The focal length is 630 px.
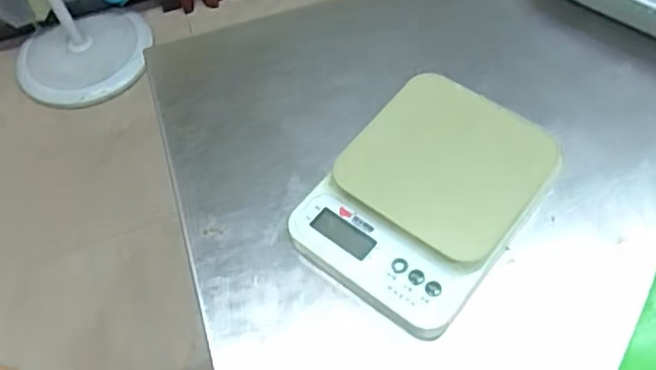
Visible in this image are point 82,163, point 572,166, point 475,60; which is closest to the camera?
point 572,166

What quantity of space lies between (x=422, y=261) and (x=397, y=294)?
3.2 centimetres

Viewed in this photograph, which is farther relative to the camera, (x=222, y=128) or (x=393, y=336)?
(x=222, y=128)

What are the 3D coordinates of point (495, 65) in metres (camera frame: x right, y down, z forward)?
(0.158, -0.112, 0.595)

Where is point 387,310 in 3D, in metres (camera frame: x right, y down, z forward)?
(0.043, 0.091, 0.462)

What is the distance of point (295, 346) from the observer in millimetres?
477

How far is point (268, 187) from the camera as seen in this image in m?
0.540

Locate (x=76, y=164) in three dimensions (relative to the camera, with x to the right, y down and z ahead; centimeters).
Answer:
(-69.6, -5.8, 175.0)

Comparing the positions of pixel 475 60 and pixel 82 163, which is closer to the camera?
pixel 475 60

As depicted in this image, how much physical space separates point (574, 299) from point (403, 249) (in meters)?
0.134

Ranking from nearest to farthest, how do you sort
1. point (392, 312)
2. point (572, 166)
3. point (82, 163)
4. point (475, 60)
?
point (392, 312), point (572, 166), point (475, 60), point (82, 163)

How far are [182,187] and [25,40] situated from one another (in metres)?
1.577

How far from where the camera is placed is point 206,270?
503 mm

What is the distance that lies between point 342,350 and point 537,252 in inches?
6.76

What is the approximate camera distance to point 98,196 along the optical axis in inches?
66.02

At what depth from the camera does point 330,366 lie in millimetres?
472

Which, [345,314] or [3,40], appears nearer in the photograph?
[345,314]

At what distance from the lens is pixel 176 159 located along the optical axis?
0.556 metres

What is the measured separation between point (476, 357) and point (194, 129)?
0.312 meters

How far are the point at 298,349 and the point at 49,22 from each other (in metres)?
1.674

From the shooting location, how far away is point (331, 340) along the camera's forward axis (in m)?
0.477

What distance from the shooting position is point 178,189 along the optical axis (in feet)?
1.804

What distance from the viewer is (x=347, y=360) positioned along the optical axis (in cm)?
47.2
